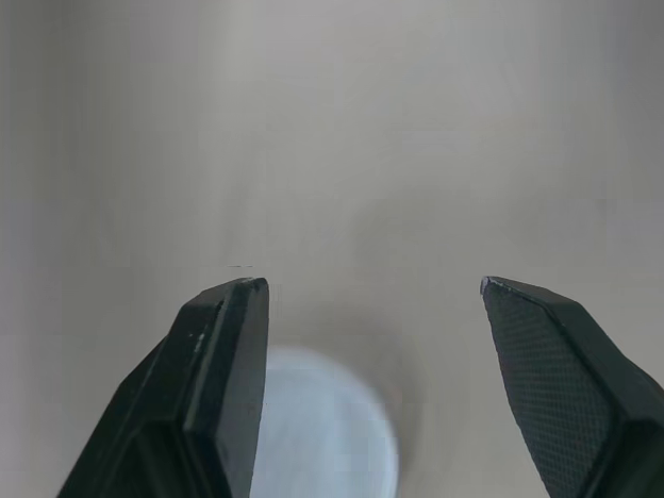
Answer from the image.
Work out how much farther the surface at column 417, row 437 lies from the camera than the surface at column 162, row 346 does. Give it in centimetres.
6.0 cm, approximately.
Please report the distance between the lens and the surface at column 232, row 134. Give it in centimetres.
The depth is 13.9 cm.
Distance from the surface at column 204, row 177 to the surface at column 417, row 437 (centimetres)?
Estimated: 10.7 cm.
Could you estimate how far the surface at column 563, row 472 is from the camera (centimetres)?
That's 6.7 cm.
What distance is the surface at column 560, row 490 from the camera at (centimetres)?
Depth: 6.8 cm.
